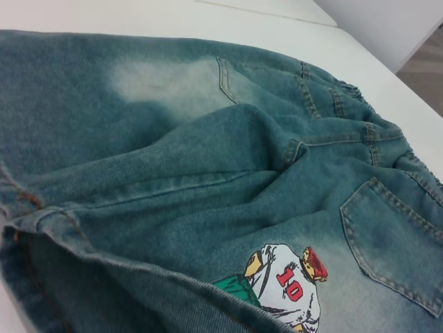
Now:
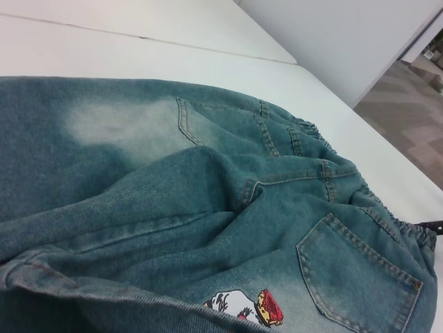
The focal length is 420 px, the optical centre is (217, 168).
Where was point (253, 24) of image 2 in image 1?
out of view
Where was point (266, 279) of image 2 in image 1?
[309, 239]
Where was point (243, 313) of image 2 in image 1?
[289, 267]
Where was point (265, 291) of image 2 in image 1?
[309, 248]
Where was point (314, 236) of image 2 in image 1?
[357, 199]
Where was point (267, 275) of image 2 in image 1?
[310, 235]
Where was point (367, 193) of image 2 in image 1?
[412, 158]
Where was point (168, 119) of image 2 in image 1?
[209, 79]
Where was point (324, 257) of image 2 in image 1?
[368, 219]
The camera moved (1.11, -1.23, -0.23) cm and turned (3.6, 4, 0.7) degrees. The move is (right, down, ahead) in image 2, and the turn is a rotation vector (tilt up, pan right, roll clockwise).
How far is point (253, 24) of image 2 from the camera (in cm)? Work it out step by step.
Match in image 1: out of view, so can't triangulate
Estimated depth ≈ 98.0 cm
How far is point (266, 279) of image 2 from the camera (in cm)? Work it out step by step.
Match in image 1: (309, 239)
Lens distortion: small
With the camera's turn undone = (309, 239) rotated by (-3.6, -4, -0.7) degrees = (281, 264)
Disparity in x = 281 - 266 = 15 px
Pixels from centre = 281 - 217 = 64 px
Depth = (focal length × move right - pixels from centre × move ahead) / disparity = (420 × 1.11 - 64 × (-0.23)) / 15 = (466.2 - (-14.72)) / 15 = 480.92 / 15 = 32.1 cm
